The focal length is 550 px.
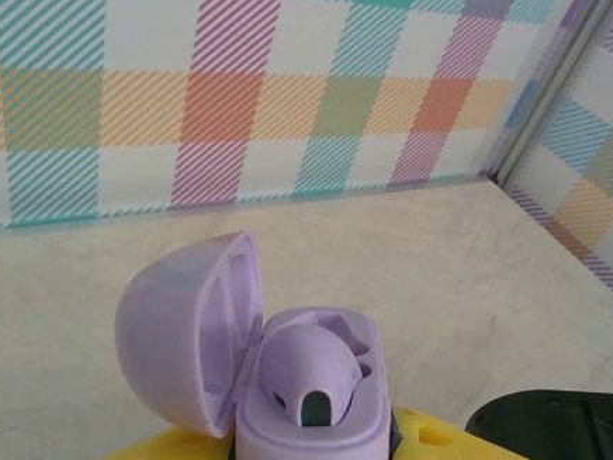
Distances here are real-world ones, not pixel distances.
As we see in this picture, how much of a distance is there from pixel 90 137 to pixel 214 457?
0.55 m

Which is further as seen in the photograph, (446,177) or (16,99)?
(446,177)

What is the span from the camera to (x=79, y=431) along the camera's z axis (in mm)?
425

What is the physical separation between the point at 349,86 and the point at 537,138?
41.7cm

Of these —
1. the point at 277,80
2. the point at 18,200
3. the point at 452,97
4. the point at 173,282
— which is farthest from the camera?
the point at 452,97

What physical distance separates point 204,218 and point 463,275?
1.106ft

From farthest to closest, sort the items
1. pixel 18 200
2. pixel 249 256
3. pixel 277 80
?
1. pixel 277 80
2. pixel 18 200
3. pixel 249 256

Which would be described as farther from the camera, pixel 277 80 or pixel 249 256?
pixel 277 80

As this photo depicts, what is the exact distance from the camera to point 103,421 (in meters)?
0.44

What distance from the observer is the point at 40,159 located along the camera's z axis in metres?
0.56

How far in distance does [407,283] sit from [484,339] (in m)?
0.11

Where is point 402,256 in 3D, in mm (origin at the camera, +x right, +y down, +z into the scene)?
(124, 35, 709)

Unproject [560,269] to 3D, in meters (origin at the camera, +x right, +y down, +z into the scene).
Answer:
(0.367, 0.057, 0.791)

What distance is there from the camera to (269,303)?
58.3 cm

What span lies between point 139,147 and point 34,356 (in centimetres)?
24.7

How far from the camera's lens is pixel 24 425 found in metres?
0.42

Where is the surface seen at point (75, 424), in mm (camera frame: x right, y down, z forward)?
(-181, 152, 429)

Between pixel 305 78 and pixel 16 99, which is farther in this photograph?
pixel 305 78

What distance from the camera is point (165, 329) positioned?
68 mm

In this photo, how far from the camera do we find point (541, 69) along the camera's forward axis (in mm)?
873

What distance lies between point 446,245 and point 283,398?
713mm

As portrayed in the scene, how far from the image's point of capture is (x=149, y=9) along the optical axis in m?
0.52

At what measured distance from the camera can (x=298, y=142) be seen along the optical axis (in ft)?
2.35
